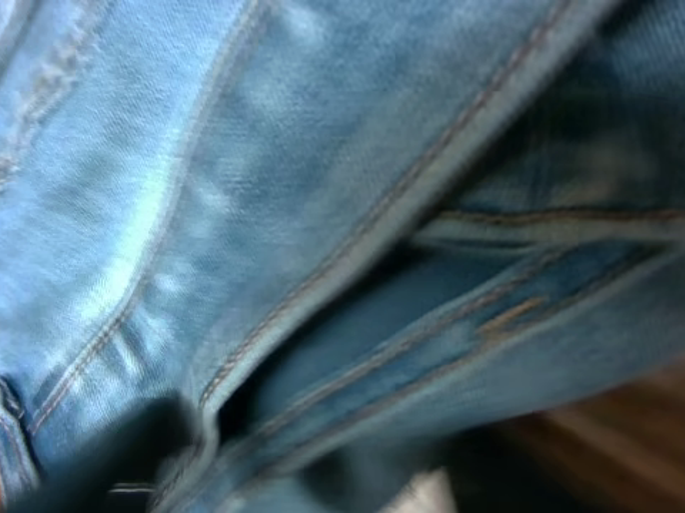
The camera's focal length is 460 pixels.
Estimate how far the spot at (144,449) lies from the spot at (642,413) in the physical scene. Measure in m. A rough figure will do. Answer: 0.09
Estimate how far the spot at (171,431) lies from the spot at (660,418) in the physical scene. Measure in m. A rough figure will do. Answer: 0.09
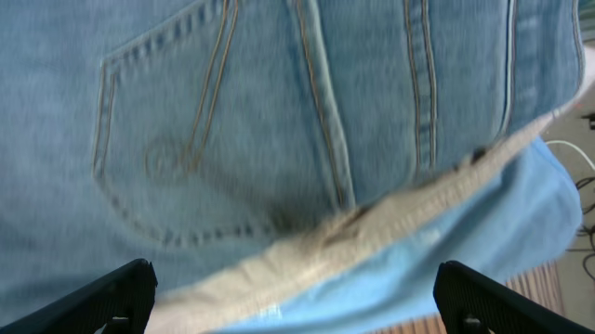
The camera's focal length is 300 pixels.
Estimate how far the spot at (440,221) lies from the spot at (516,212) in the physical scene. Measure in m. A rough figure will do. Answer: 0.05
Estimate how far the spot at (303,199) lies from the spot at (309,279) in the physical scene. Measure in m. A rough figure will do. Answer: 0.07
